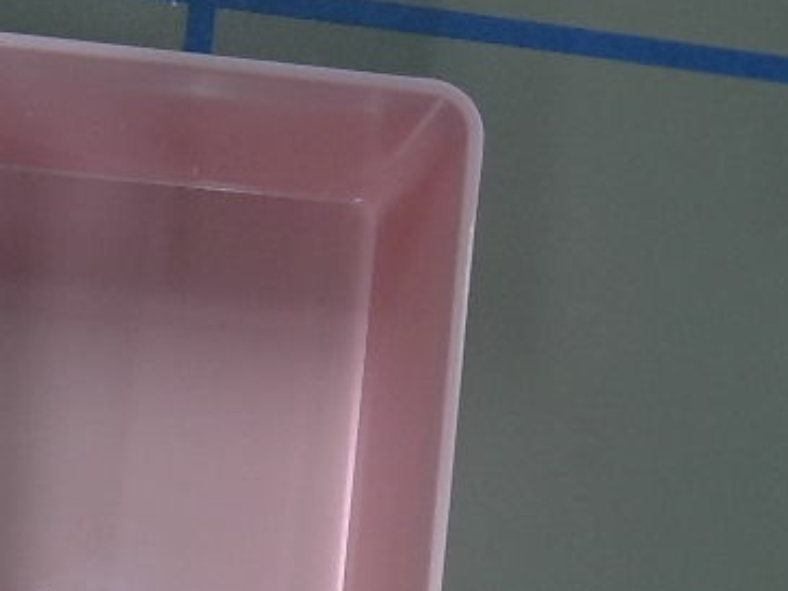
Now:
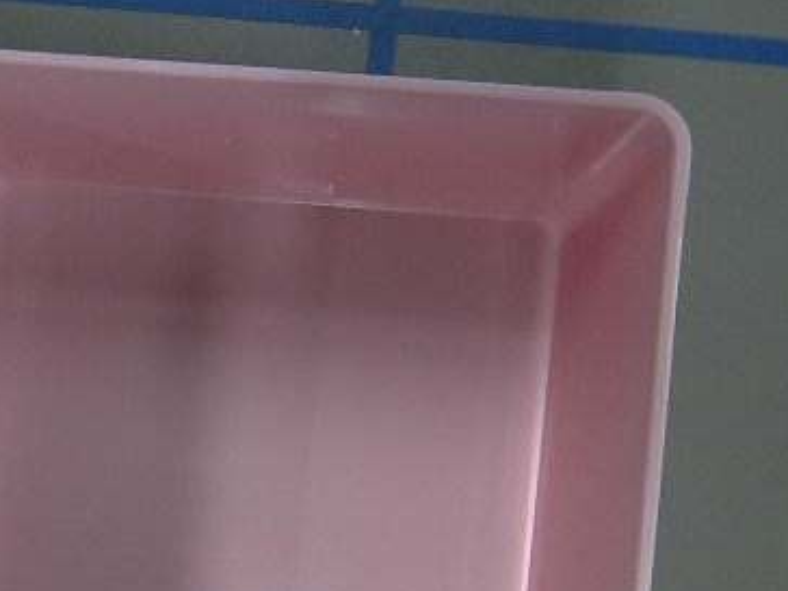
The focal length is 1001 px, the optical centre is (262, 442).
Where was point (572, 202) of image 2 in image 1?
[385, 185]
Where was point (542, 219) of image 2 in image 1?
[359, 202]
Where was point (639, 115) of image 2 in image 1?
[434, 101]
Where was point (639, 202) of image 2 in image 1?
[440, 188]
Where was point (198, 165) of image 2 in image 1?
[4, 138]
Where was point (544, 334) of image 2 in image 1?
[362, 316]
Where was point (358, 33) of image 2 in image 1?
[176, 6]
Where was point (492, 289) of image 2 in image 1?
[311, 270]
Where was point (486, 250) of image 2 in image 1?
[304, 231]
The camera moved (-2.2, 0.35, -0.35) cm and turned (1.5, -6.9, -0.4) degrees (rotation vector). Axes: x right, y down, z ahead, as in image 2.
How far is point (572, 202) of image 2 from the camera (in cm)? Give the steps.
Match in image 1: (385, 185)
Lens distortion: small
With the camera's turn undone = (385, 185) rotated by (-1.5, 6.9, 0.4) degrees = (510, 209)
Shift in x = 510 - 572 = -62 px
Pixels from centre = 510 - 262 = 248 px
Depth = (focal length · move right - pixels from centre · move ahead) / shift = (1001 · (-2.2) - 248 · (-0.35)) / (-62) = (-2202.2 - (-86.8)) / (-62) = -2115.4 / (-62) = 34.1 cm
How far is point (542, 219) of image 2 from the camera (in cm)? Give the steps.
Match in image 1: (359, 202)
Lens distortion: small
With the camera's turn undone = (359, 202) rotated by (-1.5, 6.9, 0.4) degrees = (483, 226)
Shift in x = 483 - 542 = -59 px
Pixels from centre = 483 - 262 = 221 px
Depth = (focal length · move right - pixels from centre · move ahead) / shift = (1001 · (-2.2) - 221 · (-0.35)) / (-59) = (-2202.2 - (-77.35)) / (-59) = -2124.85 / (-59) = 36.0 cm
